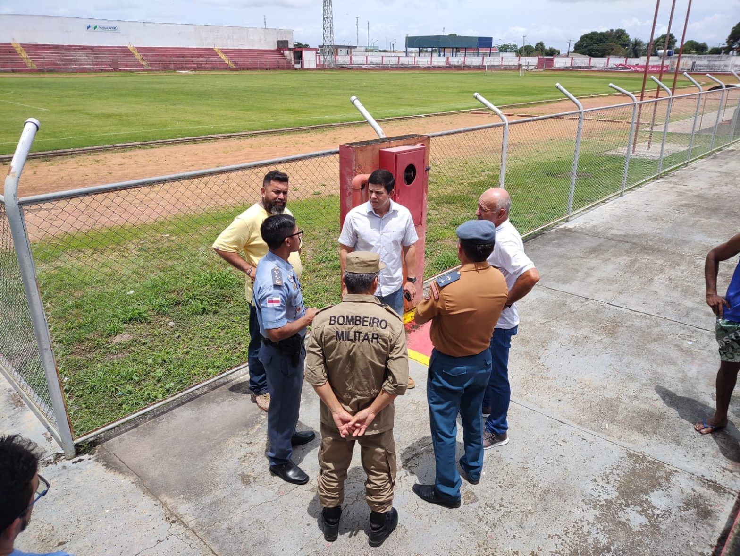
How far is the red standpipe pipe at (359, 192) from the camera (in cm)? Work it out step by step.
Opposite edges: (360, 174), (358, 205)
Physical size ≈ 29.3 cm
Apparent size = √((360 − 358)² + (205 − 174)²) = 31 px
Focal length ≈ 530 px
Distance = focal length × physical size ÷ apparent size = 530 × 29.3 ÷ 31 = 500.9 cm
